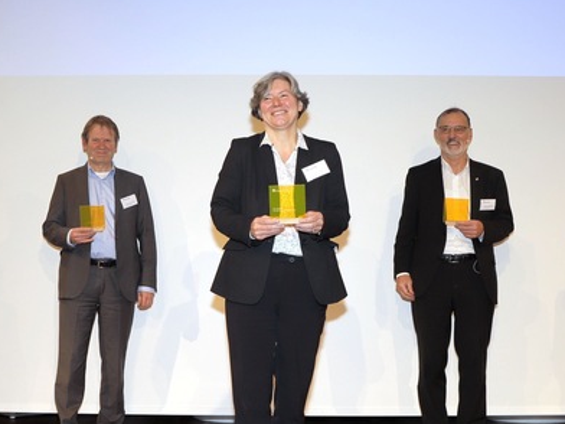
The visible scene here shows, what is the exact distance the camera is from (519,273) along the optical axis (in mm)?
4898

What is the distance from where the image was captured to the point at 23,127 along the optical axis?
4.89 metres

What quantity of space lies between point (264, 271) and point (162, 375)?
2092 millimetres

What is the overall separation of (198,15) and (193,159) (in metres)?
0.82

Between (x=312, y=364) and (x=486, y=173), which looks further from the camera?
(x=486, y=173)

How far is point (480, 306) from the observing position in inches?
169

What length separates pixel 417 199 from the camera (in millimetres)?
4428

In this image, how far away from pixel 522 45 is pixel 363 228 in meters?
1.36

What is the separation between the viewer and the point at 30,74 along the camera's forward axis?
4.86 m

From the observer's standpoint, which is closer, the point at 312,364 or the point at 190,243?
the point at 312,364

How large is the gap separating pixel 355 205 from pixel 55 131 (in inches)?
69.7

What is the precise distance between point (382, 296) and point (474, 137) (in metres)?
1.03

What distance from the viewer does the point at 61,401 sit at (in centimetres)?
436

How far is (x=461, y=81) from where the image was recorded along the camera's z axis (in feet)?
15.9

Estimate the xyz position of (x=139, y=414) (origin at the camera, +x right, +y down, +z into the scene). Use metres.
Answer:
(-0.85, 1.20, 5.11)

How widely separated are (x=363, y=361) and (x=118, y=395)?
136cm

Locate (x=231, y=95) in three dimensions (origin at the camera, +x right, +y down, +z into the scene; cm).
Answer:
(-29, -66, 487)

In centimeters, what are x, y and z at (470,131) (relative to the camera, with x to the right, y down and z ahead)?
(96, -41, 441)

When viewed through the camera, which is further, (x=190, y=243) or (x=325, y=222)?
(x=190, y=243)

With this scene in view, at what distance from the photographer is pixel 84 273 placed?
443 cm

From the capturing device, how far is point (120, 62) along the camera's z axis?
191 inches
